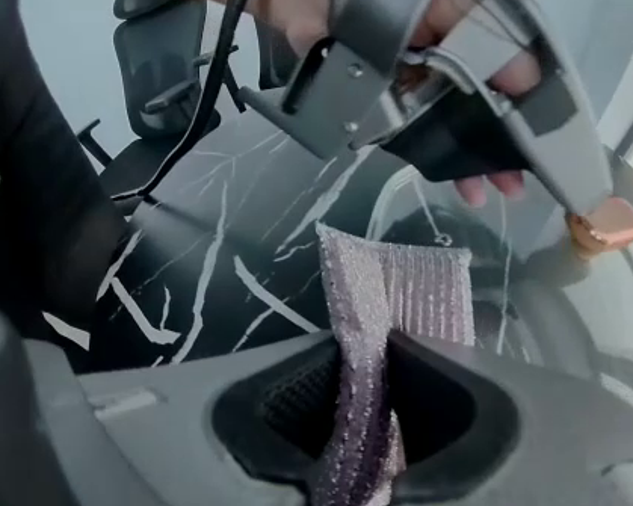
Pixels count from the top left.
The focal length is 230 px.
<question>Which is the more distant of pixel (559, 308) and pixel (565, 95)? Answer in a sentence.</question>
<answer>Between pixel (559, 308) and pixel (565, 95), the one lying at greater depth is pixel (559, 308).</answer>
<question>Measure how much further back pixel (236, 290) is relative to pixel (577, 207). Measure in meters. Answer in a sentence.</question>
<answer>Measured from the camera, pixel (236, 290) sits behind pixel (577, 207) by 0.092 metres.</answer>
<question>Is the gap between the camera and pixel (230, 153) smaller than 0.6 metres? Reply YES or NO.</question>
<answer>YES.</answer>
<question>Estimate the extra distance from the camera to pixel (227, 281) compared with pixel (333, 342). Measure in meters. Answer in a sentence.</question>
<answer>Subtracting the depth of pixel (333, 342) from that of pixel (227, 281) gives 0.087 metres.</answer>
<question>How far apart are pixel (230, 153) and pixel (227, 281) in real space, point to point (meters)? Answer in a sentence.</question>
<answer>As the crow flies, pixel (230, 153) to pixel (227, 281) is 0.165 metres.</answer>
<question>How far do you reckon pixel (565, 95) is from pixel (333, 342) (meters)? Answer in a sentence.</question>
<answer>A straight line from pixel (565, 95) to pixel (333, 342) would be 0.136 metres long.</answer>
